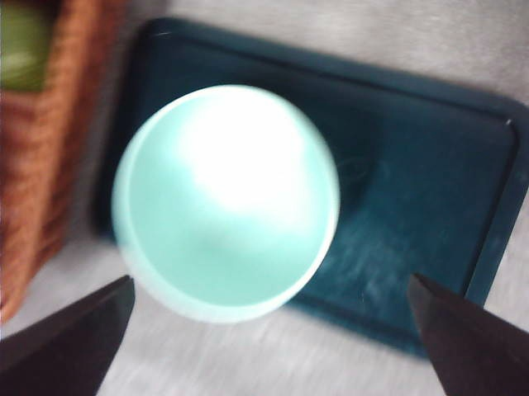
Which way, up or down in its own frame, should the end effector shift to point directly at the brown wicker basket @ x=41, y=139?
For pointing at the brown wicker basket @ x=41, y=139, the required vertical shift in the gripper's own frame is up.
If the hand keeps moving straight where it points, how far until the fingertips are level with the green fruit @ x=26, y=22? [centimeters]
Along the gripper's pointing direction, the green fruit @ x=26, y=22 lies ahead of the fingertips by 14.0 centimeters.
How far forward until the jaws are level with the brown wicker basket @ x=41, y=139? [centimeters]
To be level with the brown wicker basket @ x=41, y=139, the gripper must still advance 10.8 centimeters.
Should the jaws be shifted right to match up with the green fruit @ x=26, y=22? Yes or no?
no
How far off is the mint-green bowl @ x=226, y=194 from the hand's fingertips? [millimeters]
The distance from the fingertips to the mint-green bowl @ x=226, y=194 is 131 millimeters.
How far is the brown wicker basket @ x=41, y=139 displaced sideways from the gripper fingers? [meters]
To be in line with the brown wicker basket @ x=41, y=139, the fingertips should slide 0.132 meters to the left.
